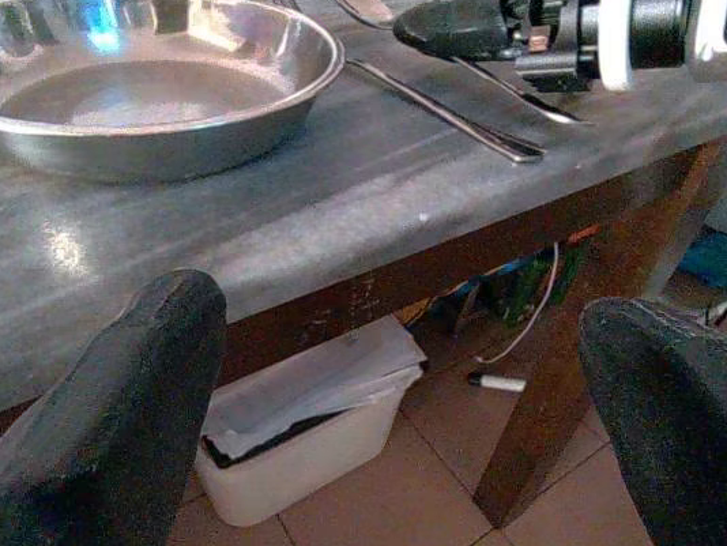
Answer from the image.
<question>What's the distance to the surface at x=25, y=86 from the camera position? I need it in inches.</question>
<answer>Roughly 8.8 inches from the viewpoint.</answer>
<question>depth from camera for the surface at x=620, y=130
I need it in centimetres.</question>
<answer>About 26.5 centimetres.</answer>
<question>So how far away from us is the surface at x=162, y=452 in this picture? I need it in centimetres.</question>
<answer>Somewhere near 7.4 centimetres.</answer>
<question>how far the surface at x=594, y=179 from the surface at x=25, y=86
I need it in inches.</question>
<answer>I'd say 9.8 inches.</answer>
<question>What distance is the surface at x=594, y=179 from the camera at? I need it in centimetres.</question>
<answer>That's 25.5 centimetres.</answer>
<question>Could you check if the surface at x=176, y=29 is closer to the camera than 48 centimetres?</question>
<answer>yes</answer>
